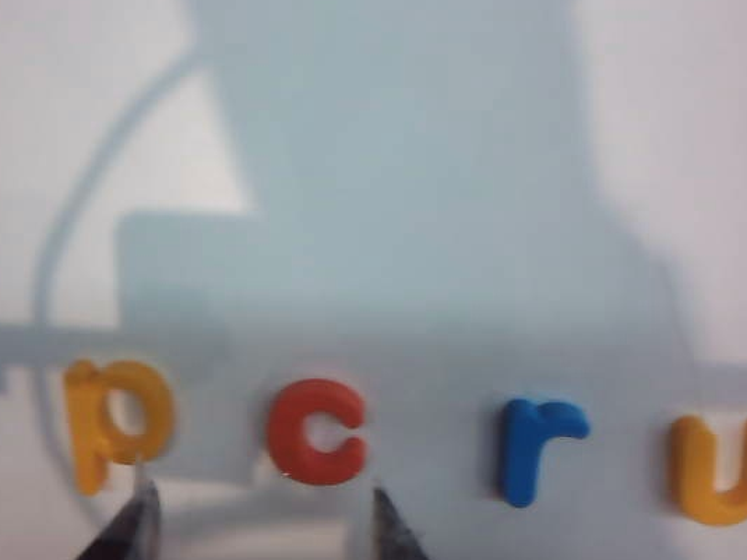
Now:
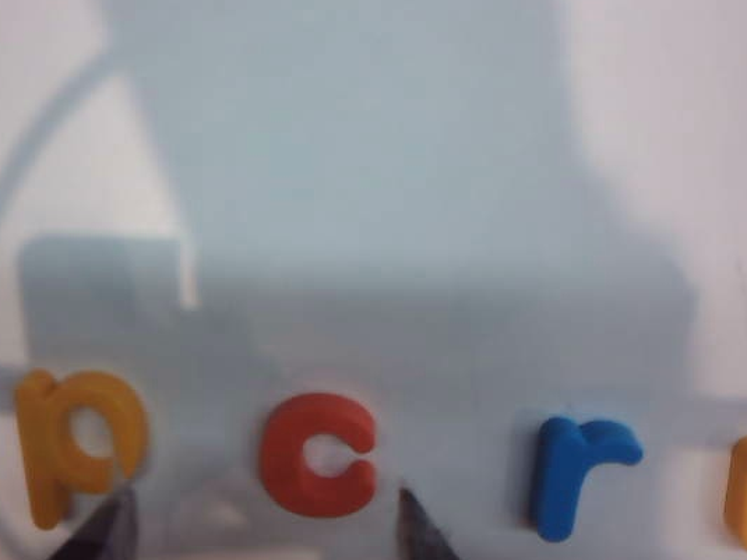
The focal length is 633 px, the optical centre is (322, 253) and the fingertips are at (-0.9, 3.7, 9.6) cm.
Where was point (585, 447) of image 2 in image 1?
[541, 424]
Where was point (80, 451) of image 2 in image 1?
[117, 429]
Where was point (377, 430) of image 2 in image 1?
[366, 409]
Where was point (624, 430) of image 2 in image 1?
[575, 410]
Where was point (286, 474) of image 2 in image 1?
[289, 447]
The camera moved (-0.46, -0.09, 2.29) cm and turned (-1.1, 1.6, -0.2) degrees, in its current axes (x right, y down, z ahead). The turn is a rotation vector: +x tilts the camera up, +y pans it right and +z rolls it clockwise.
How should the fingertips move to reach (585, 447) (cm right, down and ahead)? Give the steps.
Same point in image 1: (541, 424)
Lens distortion: small
With the camera's turn undone = (541, 424) rotated by (1.1, -1.6, 0.2) degrees = (520, 410)
Parallax in x = 520 − 585 = -65 px
Pixels from centre = 520 − 322 = 198 px
Depth = (focal length × move right − pixels from centre × move ahead) ÷ parallax = (633 × (-0.46) − 198 × 2.29) ÷ (-65) = (-291.18 − 453.42) ÷ (-65) = -744.6 ÷ (-65) = 11.5 cm
Right of the camera = (x − centre x) × depth ÷ focal length = (585 − 322) × 11.5 ÷ 633 = 4.8 cm
Down from the camera = (y − centre y) × depth ÷ focal length = (447 − 253) × 11.5 ÷ 633 = 3.5 cm
From the fingertips = (right, down, depth) − fingertips = (4.8, 3.5, 11.5) − (-0.9, 3.7, 9.6) = (5.7, -0.2, 1.9) cm
Between the fingers? no
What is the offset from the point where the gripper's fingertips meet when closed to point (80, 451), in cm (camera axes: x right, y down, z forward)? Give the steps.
Same point in image 1: (117, 429)
Lens distortion: small
With the camera's turn undone = (117, 429) rotated by (1.1, -1.6, 0.2) degrees = (98, 417)
Parallax in y = 417 − 451 = -34 px
Pixels from centre = 417 − 253 = 164 px
Depth = (focal length × move down − pixels from centre × move ahead) ÷ parallax = (633 × (-0.09) − 164 × 2.29) ÷ (-34) = (-56.97 − 375.56) ÷ (-34) = -432.53 ÷ (-34) = 12.7 cm
Right of the camera = (x − centre x) × depth ÷ focal length = (80 − 322) × 12.7 ÷ 633 = -4.9 cm
Down from the camera = (y − centre y) × depth ÷ focal length = (451 − 253) × 12.7 ÷ 633 = 4.0 cm
From the fingertips = (right, down, depth) − fingertips = (-4.9, 4.0, 12.7) − (-0.9, 3.7, 9.6) = (-4.0, 0.3, 3.1) cm
Between the fingers? no
